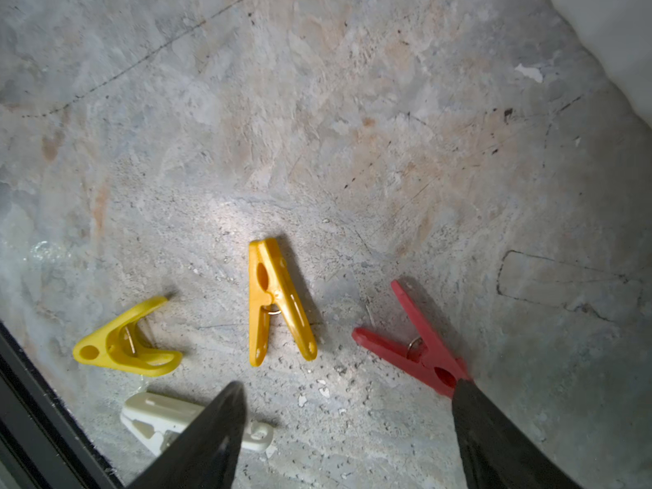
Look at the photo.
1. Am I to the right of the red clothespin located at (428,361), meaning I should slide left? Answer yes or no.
No.
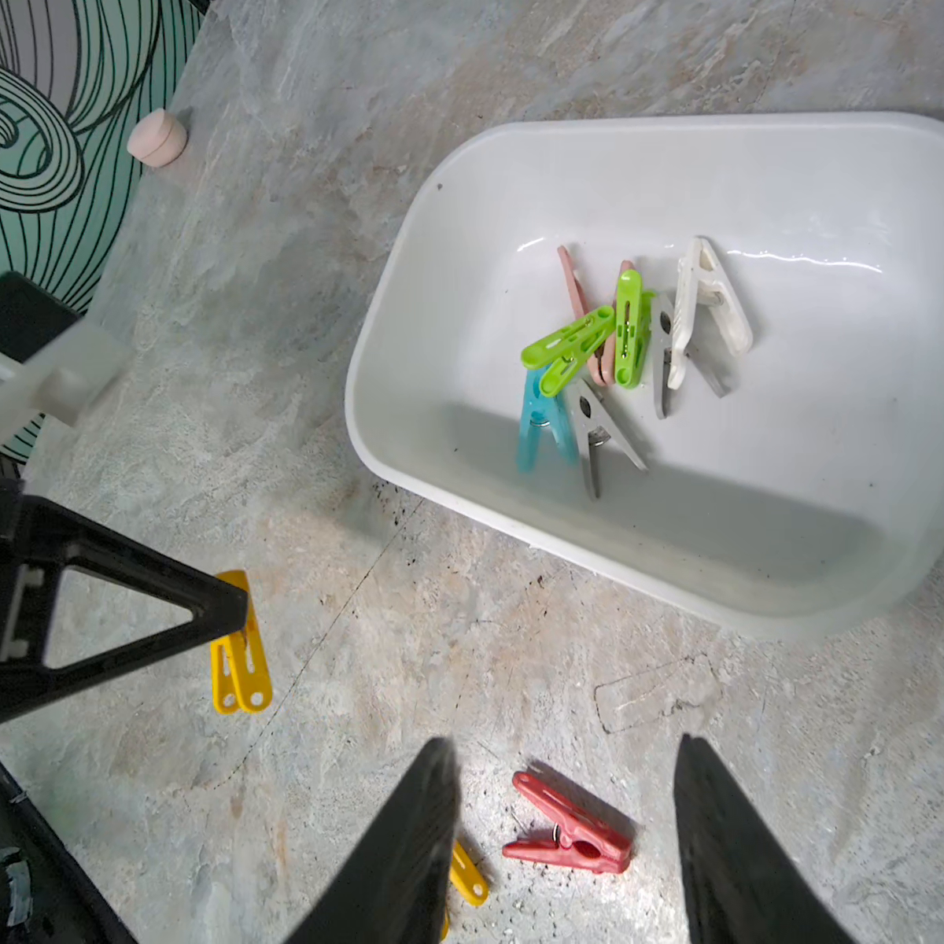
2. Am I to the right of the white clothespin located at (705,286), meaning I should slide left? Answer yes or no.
No.
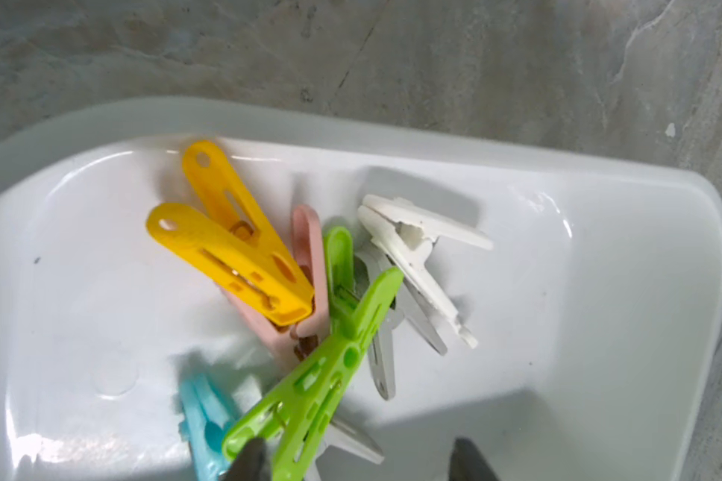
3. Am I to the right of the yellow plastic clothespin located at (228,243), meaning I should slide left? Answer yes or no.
Yes.
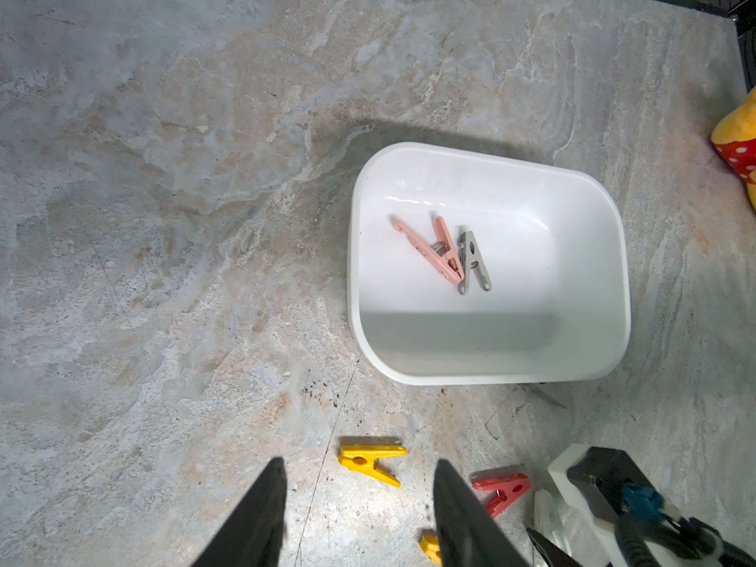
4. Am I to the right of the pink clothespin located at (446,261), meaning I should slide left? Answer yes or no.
No.
